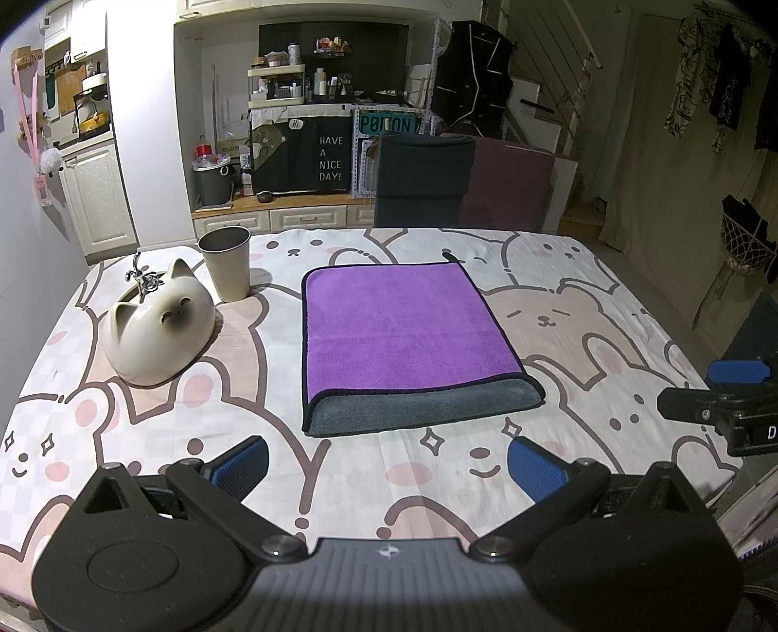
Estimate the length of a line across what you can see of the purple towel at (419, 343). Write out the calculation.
True span ~ 29.6 cm
Edges: (303, 353), (505, 337)
Span in pixels = sqrt((505 - 303)**2 + (353 - 337)**2) = 203 px
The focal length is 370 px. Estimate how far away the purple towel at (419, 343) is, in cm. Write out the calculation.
Depth = focal length * true span / span in pixels = 370 * 29.6 / 203 = 54.0 cm
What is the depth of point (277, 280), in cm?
59.6
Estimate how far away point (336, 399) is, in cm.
40.7
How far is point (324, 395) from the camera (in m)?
0.405
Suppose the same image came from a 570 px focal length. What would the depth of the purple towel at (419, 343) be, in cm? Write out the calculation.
Depth = focal length * true span / span in pixels = 570 * 29.6 / 203 = 83.1 cm
